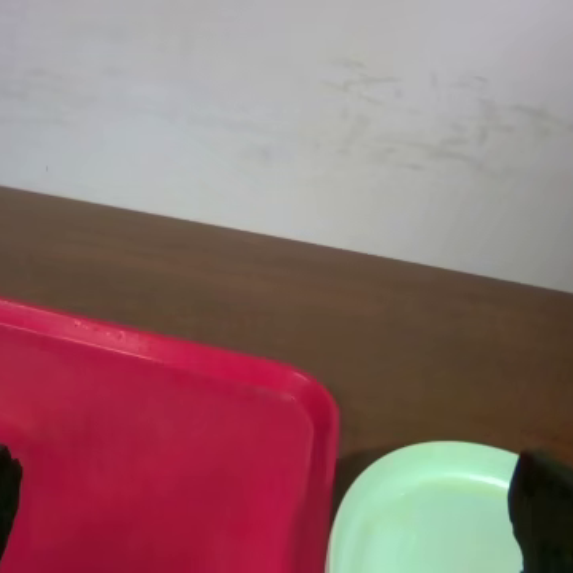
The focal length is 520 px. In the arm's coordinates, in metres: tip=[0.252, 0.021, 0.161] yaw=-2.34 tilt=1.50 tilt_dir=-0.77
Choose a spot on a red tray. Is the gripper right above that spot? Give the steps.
Red tray: pixel (167, 432)
Spot straight below the gripper: below the image
Error right in the image: about -0.039 m
Error up in the image: about 0.175 m
Image right, in the arm's axes = (cos(yaw), sin(yaw)) = (cos(-2.34), sin(-2.34)) = (-0.696, -0.718)
Image up, in the arm's axes = (-sin(yaw), cos(yaw)) = (0.718, -0.696)
Move = error right * image right + error up * image up = -0.039 * (-0.696, -0.718) + 0.175 * (0.718, -0.696) = (0.153, -0.094) m
Goal = tip + move = (0.252, 0.021) + (0.153, -0.094) = (0.405, -0.073) m
Distance to move = sqrt(0.153^2 + (-0.094)^2) = 0.180 m
Lined up (within 0.02 m)? 0.180 >= 0.02, so no
